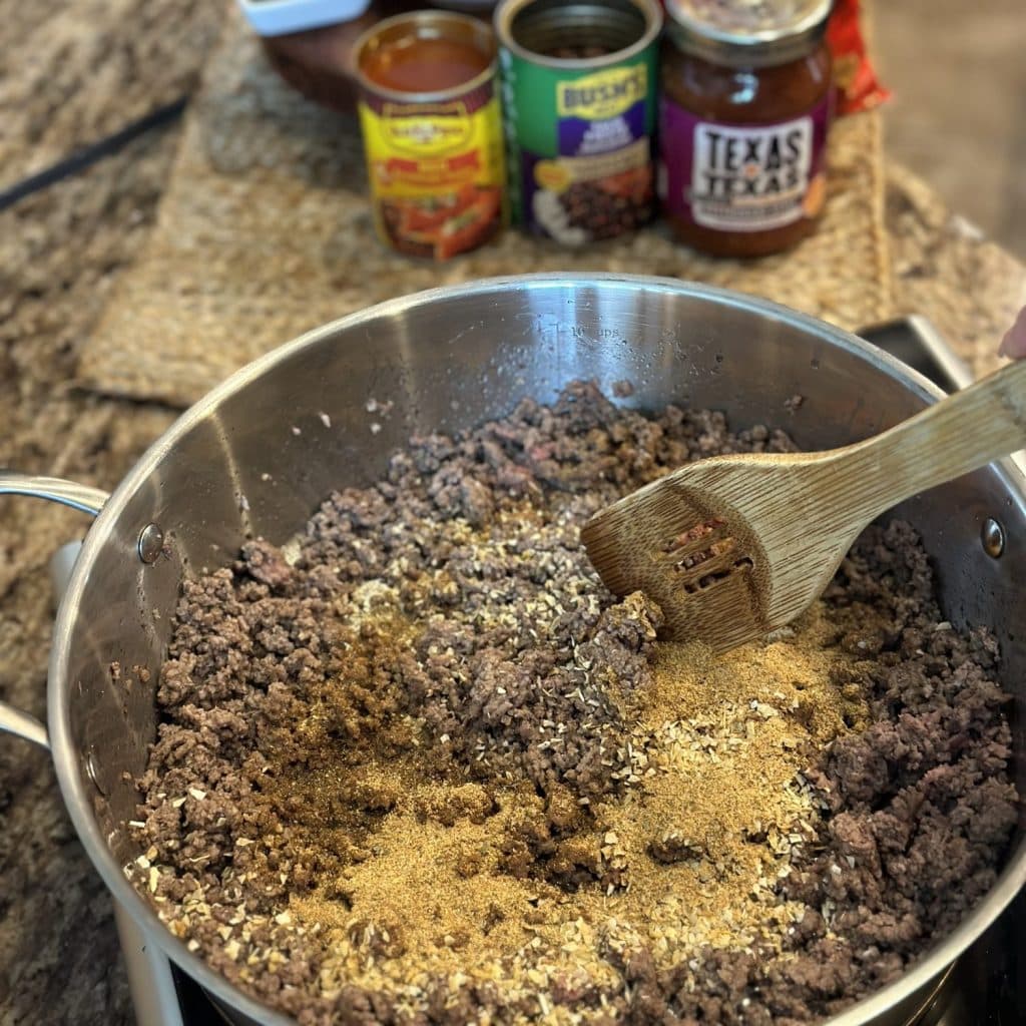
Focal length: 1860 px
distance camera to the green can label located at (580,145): 88 cm.
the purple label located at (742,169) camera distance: 87 cm.
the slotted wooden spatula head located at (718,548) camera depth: 71 cm.
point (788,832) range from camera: 67 cm.
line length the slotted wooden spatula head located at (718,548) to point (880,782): 11 cm.
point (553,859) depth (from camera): 67 cm.
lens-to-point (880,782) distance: 67 cm.
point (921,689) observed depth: 69 cm.
